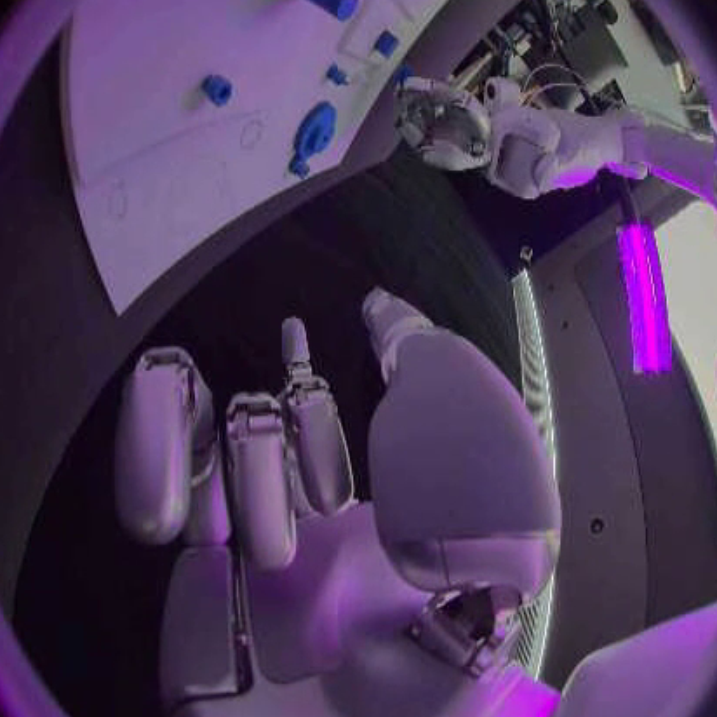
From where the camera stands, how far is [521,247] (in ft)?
7.022

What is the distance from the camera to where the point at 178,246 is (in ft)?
0.529

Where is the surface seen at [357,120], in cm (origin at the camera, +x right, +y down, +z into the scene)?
(-0.1, -28.5, 28.6)

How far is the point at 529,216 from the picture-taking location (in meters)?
2.004

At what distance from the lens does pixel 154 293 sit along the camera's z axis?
173mm

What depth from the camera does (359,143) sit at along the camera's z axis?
0.385 m

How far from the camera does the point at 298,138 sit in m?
0.206

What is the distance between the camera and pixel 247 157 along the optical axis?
170mm

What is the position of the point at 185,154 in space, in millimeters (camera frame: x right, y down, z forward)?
(-114, -110, 109)

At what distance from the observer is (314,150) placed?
22.8cm

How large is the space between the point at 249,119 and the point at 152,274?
0.128m

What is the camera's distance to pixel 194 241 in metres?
0.178

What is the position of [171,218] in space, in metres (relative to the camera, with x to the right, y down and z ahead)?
(-0.143, -0.088, 0.135)
